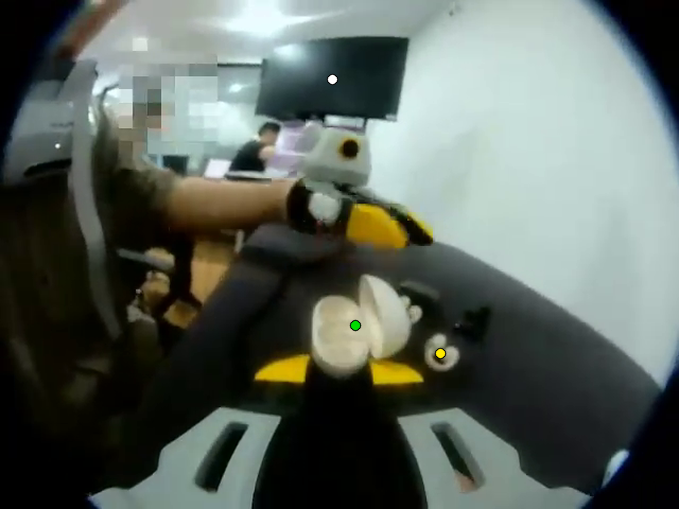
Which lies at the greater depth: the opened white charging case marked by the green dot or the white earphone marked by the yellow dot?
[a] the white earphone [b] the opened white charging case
a
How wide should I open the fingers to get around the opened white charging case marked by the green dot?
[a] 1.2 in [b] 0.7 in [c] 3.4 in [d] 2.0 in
d
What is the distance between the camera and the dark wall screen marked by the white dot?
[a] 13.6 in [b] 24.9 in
b
